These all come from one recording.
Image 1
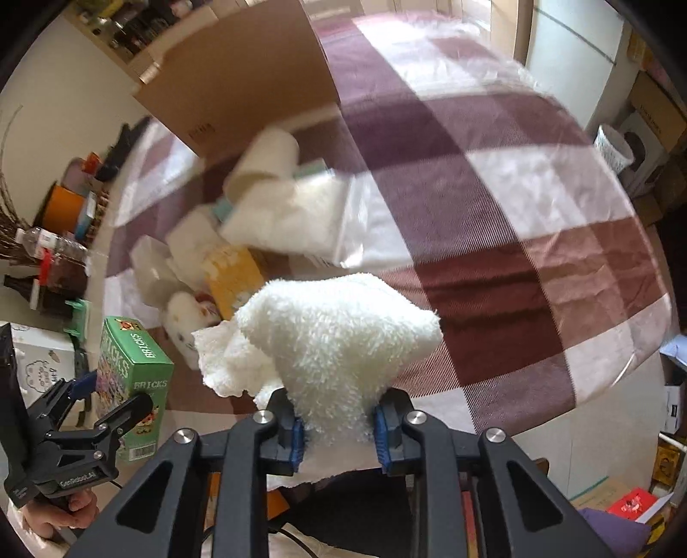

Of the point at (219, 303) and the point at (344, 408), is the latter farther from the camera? Nope.
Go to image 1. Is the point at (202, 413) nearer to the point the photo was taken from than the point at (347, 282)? Nope.
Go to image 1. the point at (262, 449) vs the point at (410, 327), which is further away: The point at (410, 327).
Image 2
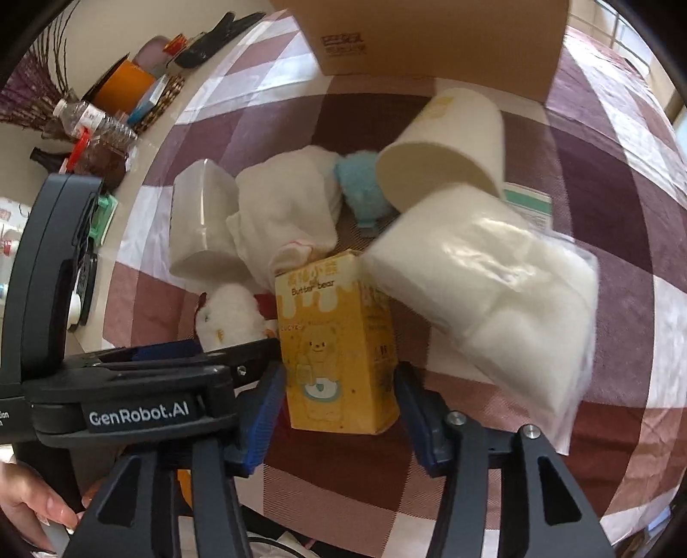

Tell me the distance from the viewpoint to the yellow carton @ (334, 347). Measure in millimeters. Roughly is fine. About 115 millimetres.
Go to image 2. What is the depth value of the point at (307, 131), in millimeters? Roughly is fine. About 192 millimetres.
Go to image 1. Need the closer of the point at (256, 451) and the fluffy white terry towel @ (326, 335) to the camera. The point at (256, 451).
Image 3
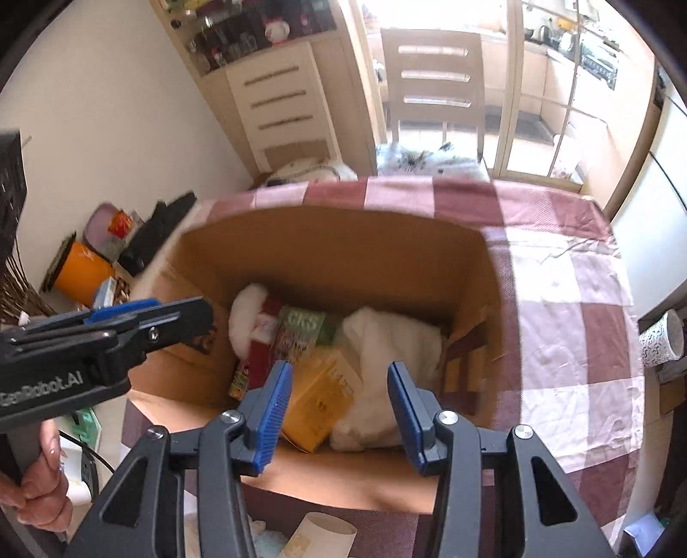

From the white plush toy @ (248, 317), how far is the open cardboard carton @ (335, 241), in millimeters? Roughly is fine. About 114 millimetres.
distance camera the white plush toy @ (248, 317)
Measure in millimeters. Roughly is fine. About 235 millimetres.
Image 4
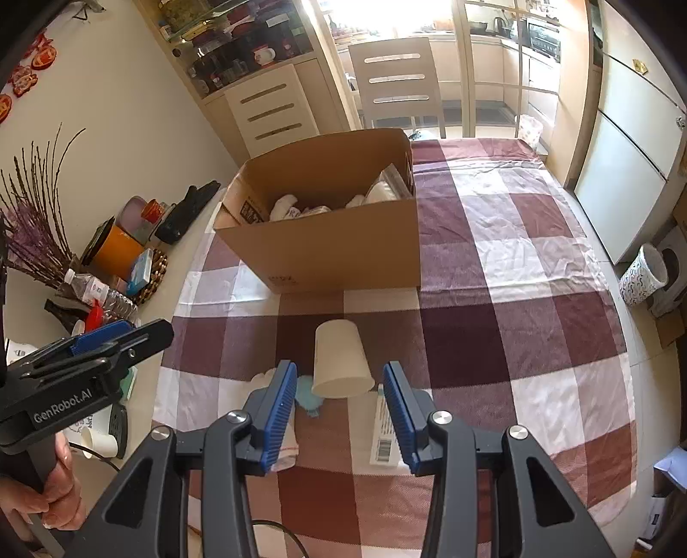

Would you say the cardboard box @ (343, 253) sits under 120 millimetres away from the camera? Nope.
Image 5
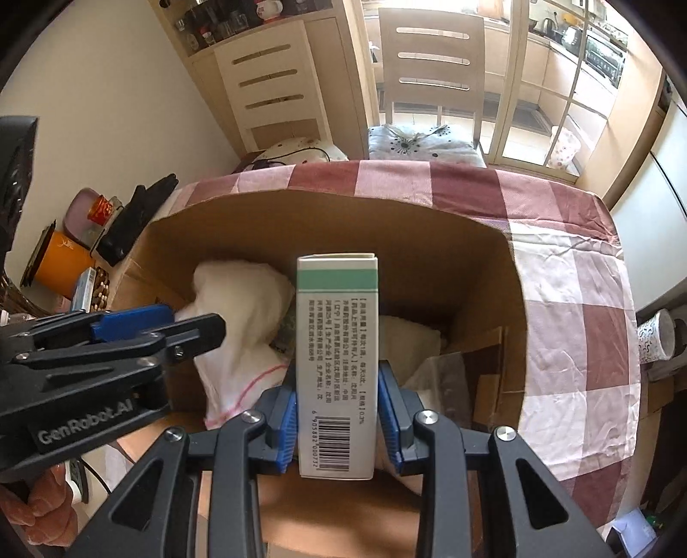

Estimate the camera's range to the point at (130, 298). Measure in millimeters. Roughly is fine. About 157 millimetres.
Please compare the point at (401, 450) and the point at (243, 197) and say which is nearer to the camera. The point at (401, 450).
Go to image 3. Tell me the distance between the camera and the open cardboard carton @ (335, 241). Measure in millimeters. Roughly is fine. About 183 millimetres.
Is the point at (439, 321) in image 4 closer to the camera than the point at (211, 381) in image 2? Nope.
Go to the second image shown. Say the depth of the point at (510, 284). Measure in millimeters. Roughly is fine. About 75 millimetres.
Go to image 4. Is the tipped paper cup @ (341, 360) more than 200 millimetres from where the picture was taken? Yep.
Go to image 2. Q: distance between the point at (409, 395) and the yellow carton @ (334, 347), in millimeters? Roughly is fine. About 39 millimetres.
